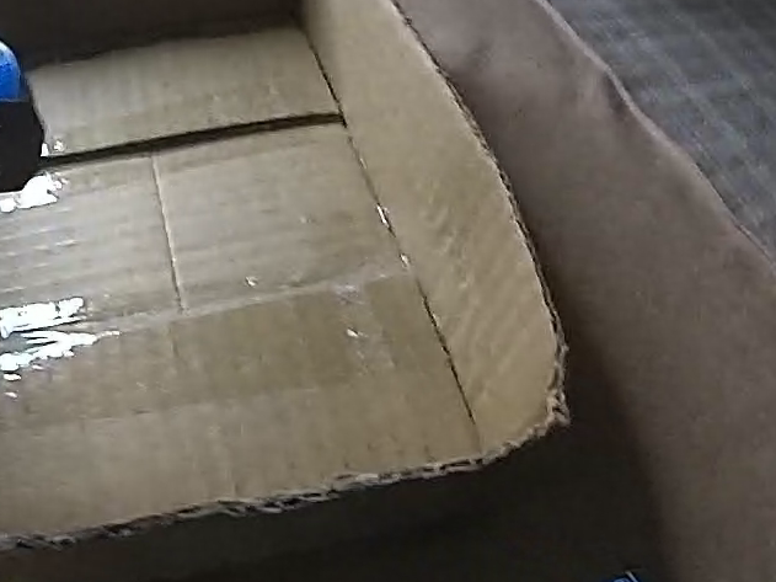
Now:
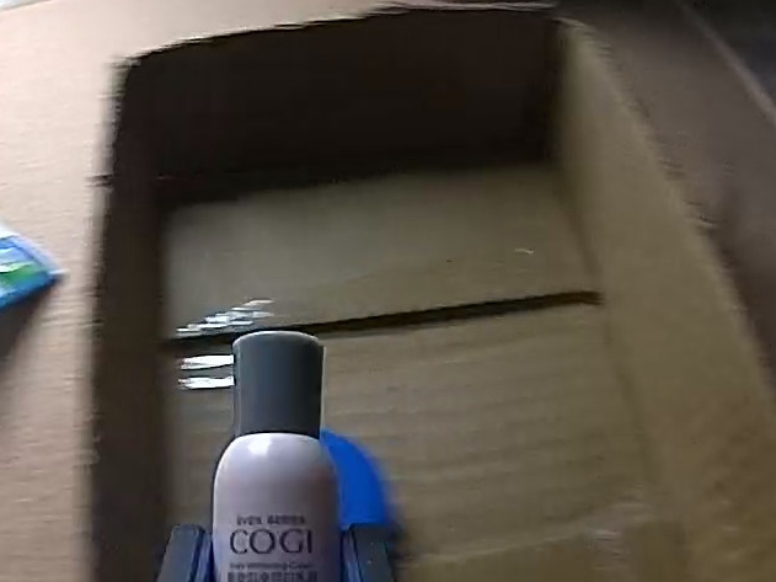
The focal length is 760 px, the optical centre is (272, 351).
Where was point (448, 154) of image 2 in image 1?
[211, 25]
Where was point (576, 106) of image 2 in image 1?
out of view
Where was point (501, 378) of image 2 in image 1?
[248, 180]
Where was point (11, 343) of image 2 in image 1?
out of view
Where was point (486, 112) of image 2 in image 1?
out of view
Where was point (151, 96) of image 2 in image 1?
out of view
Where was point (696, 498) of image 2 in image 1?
[428, 247]
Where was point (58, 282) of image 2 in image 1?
out of view
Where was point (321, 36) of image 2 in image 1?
out of view
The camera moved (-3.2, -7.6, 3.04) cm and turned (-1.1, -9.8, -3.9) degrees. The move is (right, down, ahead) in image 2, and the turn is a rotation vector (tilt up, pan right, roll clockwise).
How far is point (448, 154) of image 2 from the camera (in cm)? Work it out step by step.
In image 1: (211, 25)
Lens distortion: too large to triangulate
Depth: about 28.8 cm
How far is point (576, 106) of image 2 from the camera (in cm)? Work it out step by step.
In image 1: out of view, so can't triangulate
Depth: about 25.2 cm
